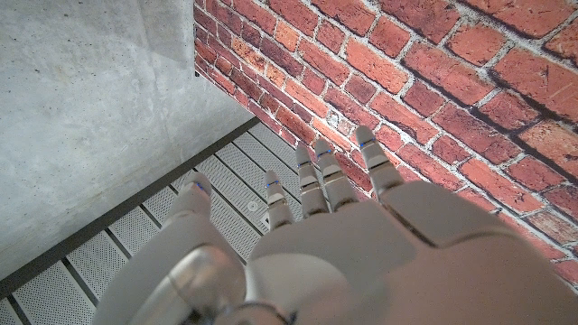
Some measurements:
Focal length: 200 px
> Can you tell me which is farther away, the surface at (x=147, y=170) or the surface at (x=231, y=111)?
That would be the surface at (x=231, y=111).
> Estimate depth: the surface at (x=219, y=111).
The depth is 1490 mm.
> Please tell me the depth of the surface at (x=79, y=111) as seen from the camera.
Somewhere near 807 mm.
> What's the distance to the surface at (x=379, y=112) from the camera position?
About 601 mm.
